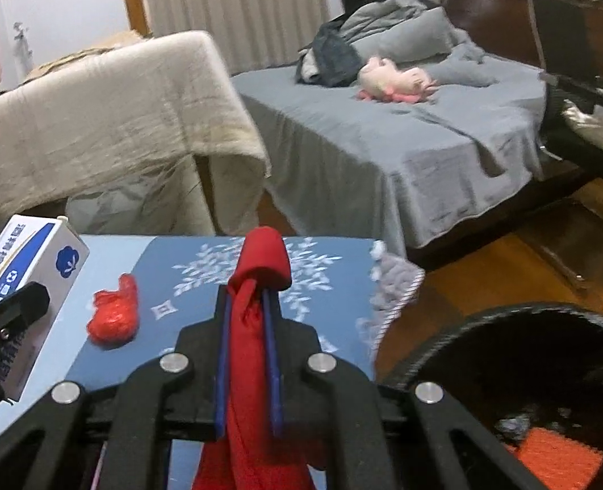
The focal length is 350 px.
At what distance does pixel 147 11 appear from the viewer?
1.90 metres

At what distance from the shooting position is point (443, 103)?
1080 mm

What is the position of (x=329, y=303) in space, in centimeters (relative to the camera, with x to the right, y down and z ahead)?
(3.1, 6.4, 37.6)

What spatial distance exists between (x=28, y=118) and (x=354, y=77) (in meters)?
1.37

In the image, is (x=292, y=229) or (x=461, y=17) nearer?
(x=292, y=229)

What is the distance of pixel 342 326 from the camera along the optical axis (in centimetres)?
35.0

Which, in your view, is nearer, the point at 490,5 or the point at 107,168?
the point at 107,168

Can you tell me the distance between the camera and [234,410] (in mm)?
90

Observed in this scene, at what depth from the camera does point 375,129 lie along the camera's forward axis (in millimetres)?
910

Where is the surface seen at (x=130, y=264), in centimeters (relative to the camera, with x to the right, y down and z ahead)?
(-24.7, 3.2, 46.3)

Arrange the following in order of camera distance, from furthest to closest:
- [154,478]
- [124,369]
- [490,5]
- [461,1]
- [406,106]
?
[461,1]
[490,5]
[406,106]
[124,369]
[154,478]

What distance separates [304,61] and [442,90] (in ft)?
2.49

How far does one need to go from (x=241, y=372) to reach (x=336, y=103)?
1.24 meters

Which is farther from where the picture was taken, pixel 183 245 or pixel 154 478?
pixel 183 245

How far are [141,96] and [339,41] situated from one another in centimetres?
126.8

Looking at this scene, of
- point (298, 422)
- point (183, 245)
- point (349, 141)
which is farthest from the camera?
point (349, 141)

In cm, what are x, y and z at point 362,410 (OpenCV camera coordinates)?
(1.4, 3.5, 6.8)

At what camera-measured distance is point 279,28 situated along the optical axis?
2377mm

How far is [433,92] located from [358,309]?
1.04m

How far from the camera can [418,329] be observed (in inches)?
37.04

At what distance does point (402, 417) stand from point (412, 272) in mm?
452

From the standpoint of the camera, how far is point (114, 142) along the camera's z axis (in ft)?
2.11

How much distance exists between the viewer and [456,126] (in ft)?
3.02
